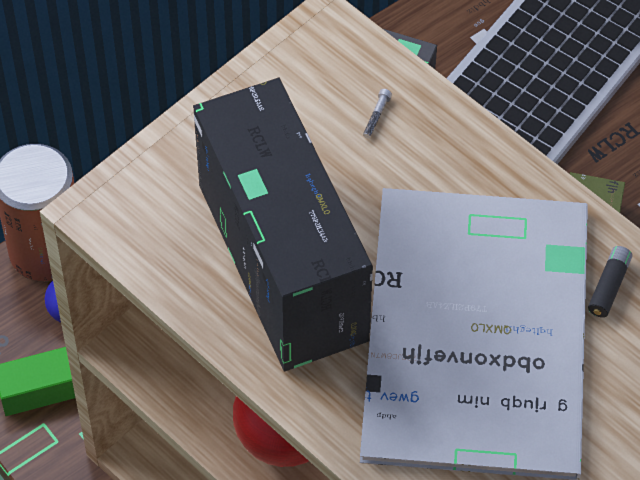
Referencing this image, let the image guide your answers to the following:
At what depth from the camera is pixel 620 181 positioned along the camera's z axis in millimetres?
1899

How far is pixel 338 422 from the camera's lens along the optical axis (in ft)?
4.584

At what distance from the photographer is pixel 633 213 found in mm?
1924

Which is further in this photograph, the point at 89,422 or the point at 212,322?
the point at 89,422

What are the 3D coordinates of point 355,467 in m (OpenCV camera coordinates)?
(0.023, 0.144, 1.380)

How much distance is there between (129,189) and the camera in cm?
149.2

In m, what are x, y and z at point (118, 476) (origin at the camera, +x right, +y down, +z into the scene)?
(-0.164, 0.192, 1.770)

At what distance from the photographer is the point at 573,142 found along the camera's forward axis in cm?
195.7

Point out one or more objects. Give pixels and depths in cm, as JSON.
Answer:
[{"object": "can", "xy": [24, 200], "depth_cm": 178.3}, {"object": "book", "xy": [477, 335], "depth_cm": 142.0}]

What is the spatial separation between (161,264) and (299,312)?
0.141 m

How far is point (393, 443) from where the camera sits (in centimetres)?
137.8

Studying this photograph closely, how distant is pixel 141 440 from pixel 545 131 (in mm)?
465

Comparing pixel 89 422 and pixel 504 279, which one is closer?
pixel 504 279

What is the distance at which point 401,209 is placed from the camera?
1.472 metres

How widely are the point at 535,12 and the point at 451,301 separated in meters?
0.650

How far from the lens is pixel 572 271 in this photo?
1.446 meters

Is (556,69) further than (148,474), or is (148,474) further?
(556,69)

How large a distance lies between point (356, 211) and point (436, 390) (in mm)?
152
